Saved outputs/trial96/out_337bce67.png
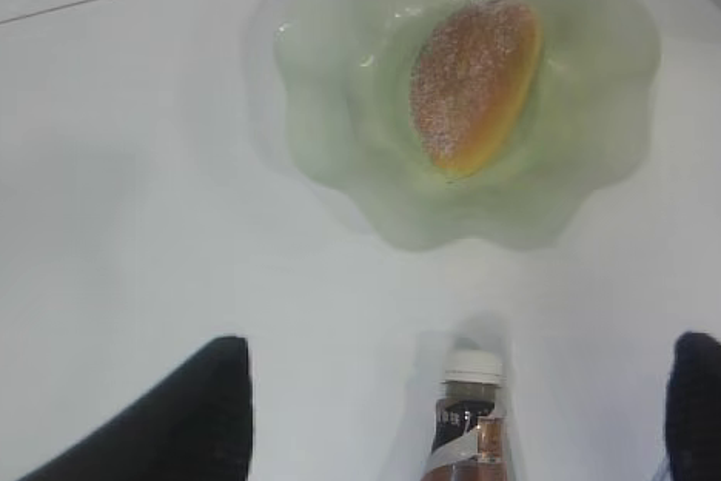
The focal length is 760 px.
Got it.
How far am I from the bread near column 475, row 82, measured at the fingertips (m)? 0.307 meters
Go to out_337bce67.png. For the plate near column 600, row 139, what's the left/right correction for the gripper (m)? right 0.087 meters
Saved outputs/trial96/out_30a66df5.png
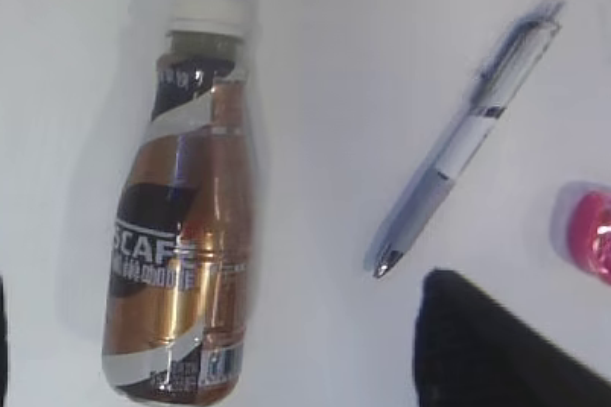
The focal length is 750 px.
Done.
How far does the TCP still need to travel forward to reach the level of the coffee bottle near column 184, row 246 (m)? 0.146 meters
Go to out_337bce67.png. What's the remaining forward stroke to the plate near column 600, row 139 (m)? 0.330 meters
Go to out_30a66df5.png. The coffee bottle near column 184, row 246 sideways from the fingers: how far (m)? left 0.008 meters
